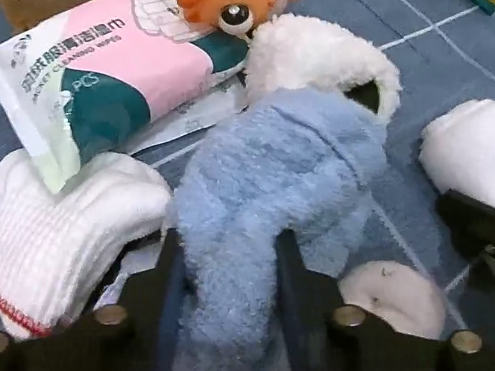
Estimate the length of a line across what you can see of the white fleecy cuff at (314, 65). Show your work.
Actual size ~ 6.8 cm
Edges: (248, 55), (399, 78)
Size in the image = sqrt((399 - 248)**2 + (78 - 55)**2) = 153 px
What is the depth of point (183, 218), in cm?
11.7
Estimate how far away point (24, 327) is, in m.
0.109
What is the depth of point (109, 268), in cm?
14.5
